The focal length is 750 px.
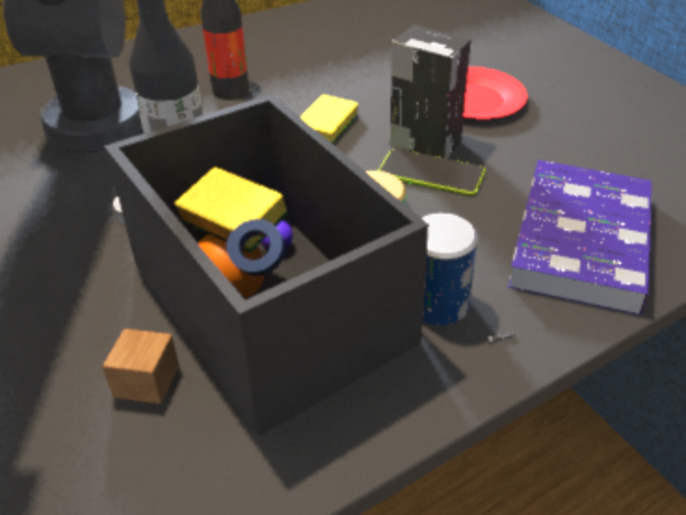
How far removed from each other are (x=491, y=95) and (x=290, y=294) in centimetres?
70.3

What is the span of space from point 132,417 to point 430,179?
1.634ft

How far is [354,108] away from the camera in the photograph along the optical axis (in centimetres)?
115.5

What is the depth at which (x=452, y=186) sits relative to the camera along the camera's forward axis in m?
1.023

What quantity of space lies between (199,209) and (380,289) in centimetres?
22.7

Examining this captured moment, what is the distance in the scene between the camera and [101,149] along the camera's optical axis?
1.112 metres

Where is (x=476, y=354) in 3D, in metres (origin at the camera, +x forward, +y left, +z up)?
(0.810, -0.146, -0.106)

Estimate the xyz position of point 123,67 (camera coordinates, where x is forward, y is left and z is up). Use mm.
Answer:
(1304, 370, 323)

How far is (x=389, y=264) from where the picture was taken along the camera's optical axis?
0.710m

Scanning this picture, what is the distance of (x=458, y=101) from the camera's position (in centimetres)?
104.7

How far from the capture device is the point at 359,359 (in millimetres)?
771

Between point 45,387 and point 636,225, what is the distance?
0.697m

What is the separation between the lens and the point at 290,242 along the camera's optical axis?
927mm

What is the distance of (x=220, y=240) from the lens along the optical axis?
2.718 feet
